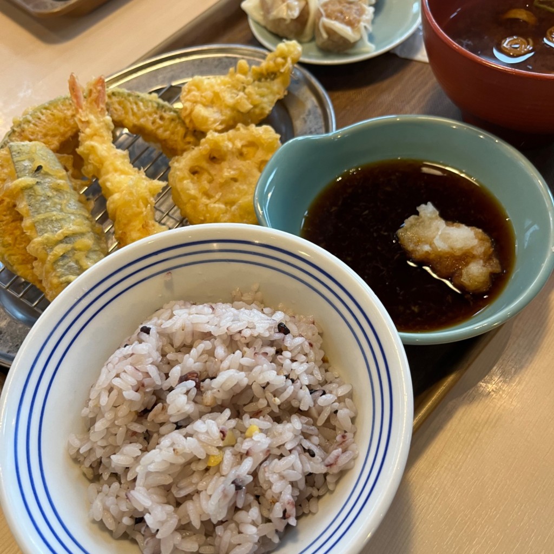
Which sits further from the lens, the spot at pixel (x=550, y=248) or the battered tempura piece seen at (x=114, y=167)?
battered tempura piece seen at (x=114, y=167)
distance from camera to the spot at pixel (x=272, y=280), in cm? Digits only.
34.6
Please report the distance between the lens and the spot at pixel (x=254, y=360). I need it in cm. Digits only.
32.1
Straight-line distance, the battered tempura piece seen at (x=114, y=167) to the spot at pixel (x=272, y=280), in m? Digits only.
0.154
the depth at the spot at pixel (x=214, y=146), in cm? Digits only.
45.7
